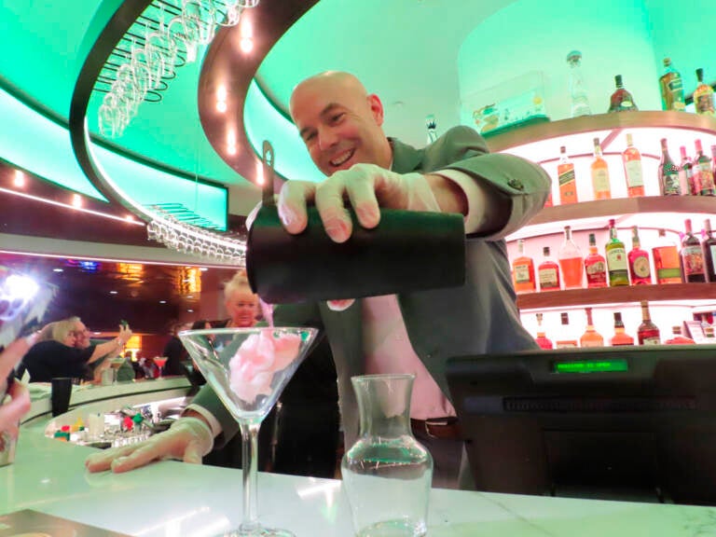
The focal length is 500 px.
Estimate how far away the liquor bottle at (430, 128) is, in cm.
227.3
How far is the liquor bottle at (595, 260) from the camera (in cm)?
206.8
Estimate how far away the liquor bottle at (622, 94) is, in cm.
211.1
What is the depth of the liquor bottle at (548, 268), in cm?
213.3
